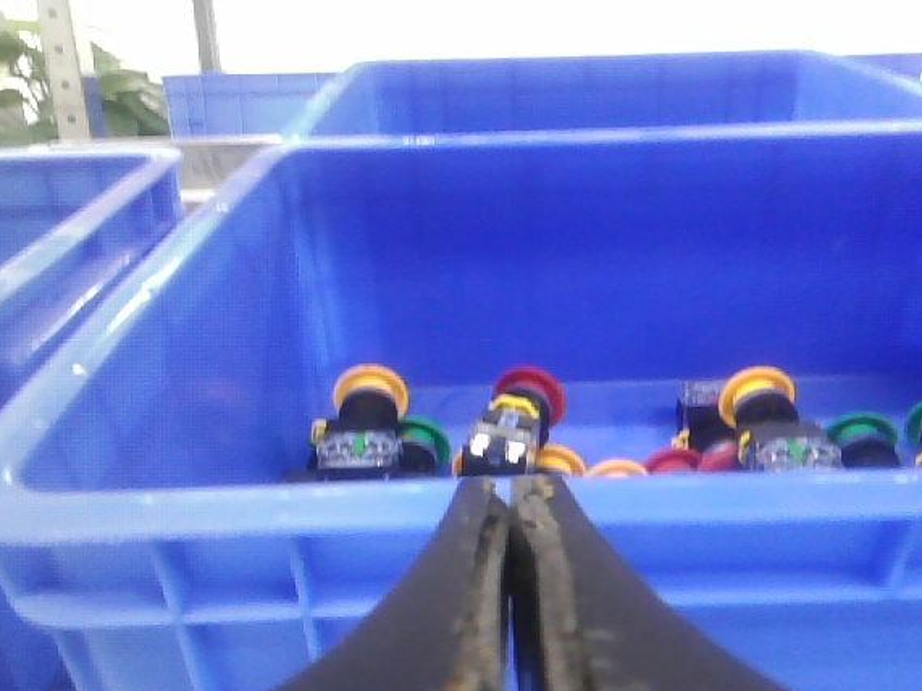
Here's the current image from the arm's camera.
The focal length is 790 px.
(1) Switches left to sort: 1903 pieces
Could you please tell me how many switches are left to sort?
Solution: There are 1903 pieces left to sort.
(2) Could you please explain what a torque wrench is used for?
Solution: A torque wrench is used to tighten bolts or nuts to a specific torque.
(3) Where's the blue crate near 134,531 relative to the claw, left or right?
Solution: Left
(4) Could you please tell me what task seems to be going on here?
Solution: It looks like the gripper is being used to pick push-button switches from a blue crate or place them into it.
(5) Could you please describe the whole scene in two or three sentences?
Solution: A dark gripper reaches toward a blue plastic crate that holds several push-button switches with yellow, red and green caps. More blue crates stand beside and behind it. Green leaves and metal posts can be seen in the bright background.
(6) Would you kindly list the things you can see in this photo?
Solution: I can see blue plastic crates, push-button switches with coloured caps, a dark gripper, metal posts and some green leaves.
